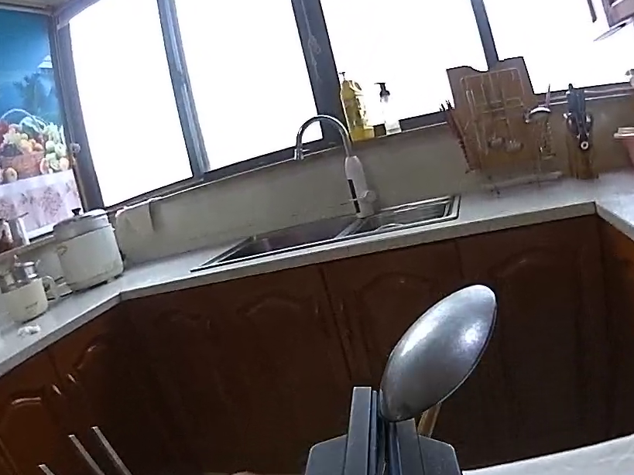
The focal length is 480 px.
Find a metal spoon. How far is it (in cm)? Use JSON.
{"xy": [440, 348], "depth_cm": 9.9}
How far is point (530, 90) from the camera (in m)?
1.431
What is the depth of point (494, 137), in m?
1.405
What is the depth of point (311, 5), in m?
1.704
